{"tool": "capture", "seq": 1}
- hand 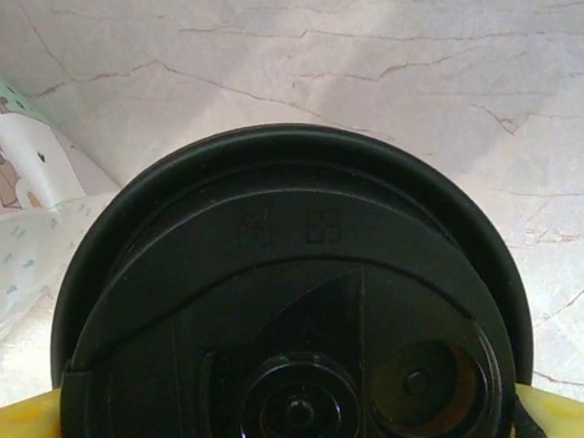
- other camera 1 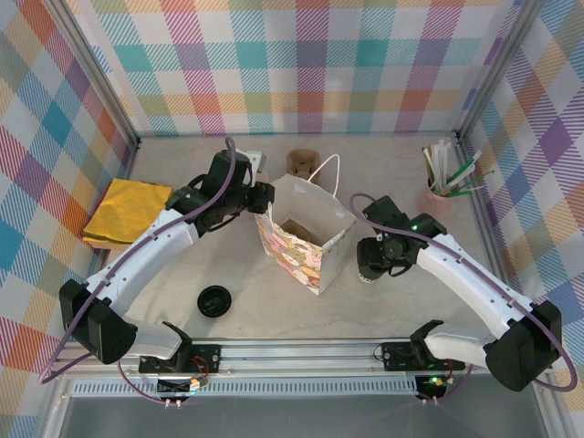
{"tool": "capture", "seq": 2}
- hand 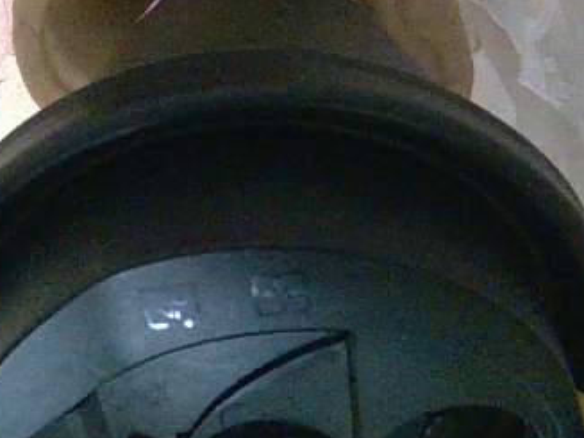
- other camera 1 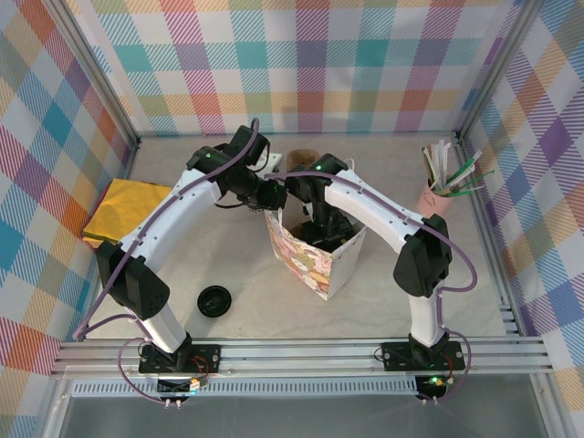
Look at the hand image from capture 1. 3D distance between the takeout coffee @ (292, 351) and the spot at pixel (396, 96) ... 15 centimeters
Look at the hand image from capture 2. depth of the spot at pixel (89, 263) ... 6 centimeters
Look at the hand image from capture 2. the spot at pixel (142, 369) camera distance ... 7 centimeters
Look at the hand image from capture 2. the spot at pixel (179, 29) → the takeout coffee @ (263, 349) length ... 6 centimeters
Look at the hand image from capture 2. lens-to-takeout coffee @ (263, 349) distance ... 6 centimeters
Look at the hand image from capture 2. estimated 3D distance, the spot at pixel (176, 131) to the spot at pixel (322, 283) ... 2 centimeters
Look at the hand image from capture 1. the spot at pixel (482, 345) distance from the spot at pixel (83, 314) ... 7 centimeters
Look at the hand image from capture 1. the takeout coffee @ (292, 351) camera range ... 8 centimeters
